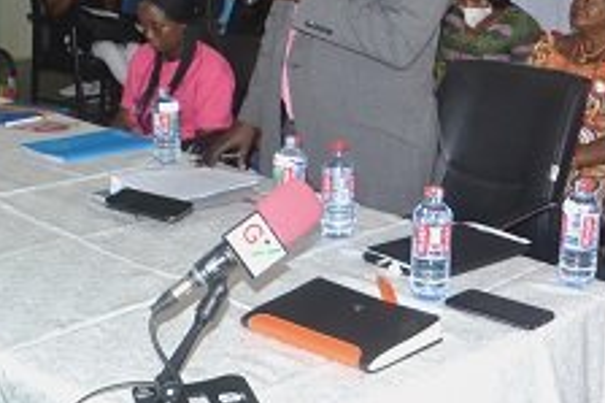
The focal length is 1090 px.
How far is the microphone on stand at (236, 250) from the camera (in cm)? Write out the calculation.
Endpoints: (160, 323), (306, 182)
Real size: about 25.7 cm
Size in pixels = sqrt((306 - 160)^2 + (323 - 182)^2) = 203 px
Depth = focal length * real size / size in pixels = 1090 * 25.7 / 203 = 138.0 cm
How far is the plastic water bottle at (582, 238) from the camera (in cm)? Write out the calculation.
Endpoints: (585, 177), (576, 286)
Real size: about 20.5 cm
Size in pixels = sqrt((585 - 576)^2 + (286 - 177)^2) = 109 px
Depth = focal length * real size / size in pixels = 1090 * 20.5 / 109 = 205.0 cm
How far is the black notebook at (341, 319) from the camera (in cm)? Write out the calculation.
Endpoints: (242, 320), (441, 340)
Real size: about 31.8 cm
Size in pixels = sqrt((441 - 242)^2 + (340 - 320)^2) = 200 px
Depth = focal length * real size / size in pixels = 1090 * 31.8 / 200 = 173.3 cm
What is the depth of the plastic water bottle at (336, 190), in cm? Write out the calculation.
Endpoints: (337, 141), (340, 238)
Real size: about 20.4 cm
Size in pixels = sqrt((340 - 337)^2 + (238 - 141)^2) = 97 px
Depth = focal length * real size / size in pixels = 1090 * 20.4 / 97 = 229.2 cm
